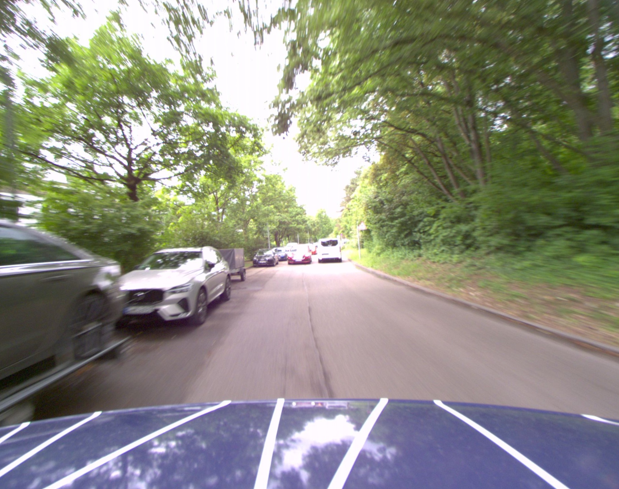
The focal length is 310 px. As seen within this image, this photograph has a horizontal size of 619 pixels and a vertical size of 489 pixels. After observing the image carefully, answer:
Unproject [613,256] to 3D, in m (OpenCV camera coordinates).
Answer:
(6.21, 0.25, 6.93)

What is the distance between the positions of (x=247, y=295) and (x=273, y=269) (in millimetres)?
11499

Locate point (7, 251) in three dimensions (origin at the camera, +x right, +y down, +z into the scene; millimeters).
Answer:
(-2565, 57, 2352)

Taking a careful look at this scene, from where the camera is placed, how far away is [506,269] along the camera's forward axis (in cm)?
921

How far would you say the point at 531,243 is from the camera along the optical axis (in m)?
9.02

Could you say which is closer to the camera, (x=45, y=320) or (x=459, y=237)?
(x=45, y=320)

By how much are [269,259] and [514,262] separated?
16.5m

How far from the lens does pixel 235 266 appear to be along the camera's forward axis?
520 inches

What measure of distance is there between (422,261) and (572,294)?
8575 mm

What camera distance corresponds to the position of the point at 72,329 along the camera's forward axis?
2668 millimetres

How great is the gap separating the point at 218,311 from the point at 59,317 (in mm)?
5647

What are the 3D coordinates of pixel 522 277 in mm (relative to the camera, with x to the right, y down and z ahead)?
(5248, 829, 8172)

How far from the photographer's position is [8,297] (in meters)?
2.10

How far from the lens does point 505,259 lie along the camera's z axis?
30.7ft

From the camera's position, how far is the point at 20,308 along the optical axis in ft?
7.05

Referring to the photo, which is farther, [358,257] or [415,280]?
[358,257]

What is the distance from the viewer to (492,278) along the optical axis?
9183 mm

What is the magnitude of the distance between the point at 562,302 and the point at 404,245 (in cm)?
1129

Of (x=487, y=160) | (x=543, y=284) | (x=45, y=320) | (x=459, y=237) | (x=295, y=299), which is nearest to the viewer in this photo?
(x=45, y=320)

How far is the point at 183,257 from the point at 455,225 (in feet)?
37.4

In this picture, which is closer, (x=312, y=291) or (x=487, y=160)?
(x=312, y=291)

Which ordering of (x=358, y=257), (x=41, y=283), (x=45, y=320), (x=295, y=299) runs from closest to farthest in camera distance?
1. (x=45, y=320)
2. (x=41, y=283)
3. (x=295, y=299)
4. (x=358, y=257)

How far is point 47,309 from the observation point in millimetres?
2419
